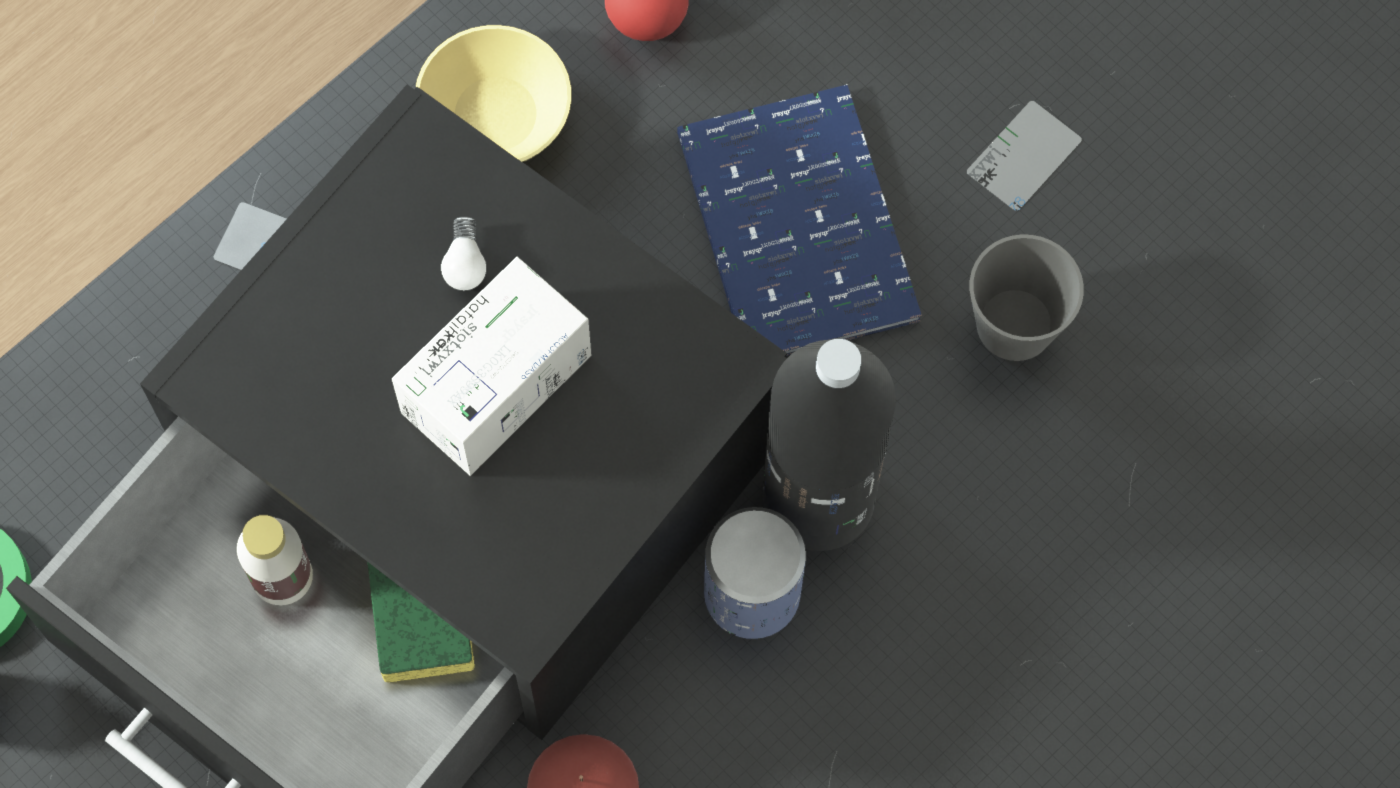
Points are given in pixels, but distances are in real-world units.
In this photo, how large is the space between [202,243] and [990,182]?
63.8 cm

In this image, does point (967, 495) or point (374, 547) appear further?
point (967, 495)

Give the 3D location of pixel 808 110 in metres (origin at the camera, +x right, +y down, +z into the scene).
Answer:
(0.088, -0.231, 2.366)

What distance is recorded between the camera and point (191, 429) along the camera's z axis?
2161mm

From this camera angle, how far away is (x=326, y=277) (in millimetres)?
2135

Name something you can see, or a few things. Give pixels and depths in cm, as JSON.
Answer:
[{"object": "bottle", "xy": [828, 440], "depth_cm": 202.5}, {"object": "bulb", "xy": [464, 257], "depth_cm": 210.6}]

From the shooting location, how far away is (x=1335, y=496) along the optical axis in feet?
7.455

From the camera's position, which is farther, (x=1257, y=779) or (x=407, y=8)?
(x=407, y=8)

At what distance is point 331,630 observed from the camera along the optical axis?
87.17 inches

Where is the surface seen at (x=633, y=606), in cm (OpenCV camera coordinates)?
(-5.0, 16.0, 218.2)

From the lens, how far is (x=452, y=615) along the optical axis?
2.050 m

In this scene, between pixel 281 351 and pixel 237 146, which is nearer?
pixel 281 351

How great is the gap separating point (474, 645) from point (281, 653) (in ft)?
0.481

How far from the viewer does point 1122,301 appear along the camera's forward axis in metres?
2.326

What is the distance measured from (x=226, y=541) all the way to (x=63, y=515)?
0.134 m

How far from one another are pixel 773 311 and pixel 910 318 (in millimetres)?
109

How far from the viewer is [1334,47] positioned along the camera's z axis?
7.881 ft

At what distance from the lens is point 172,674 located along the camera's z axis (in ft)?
7.224
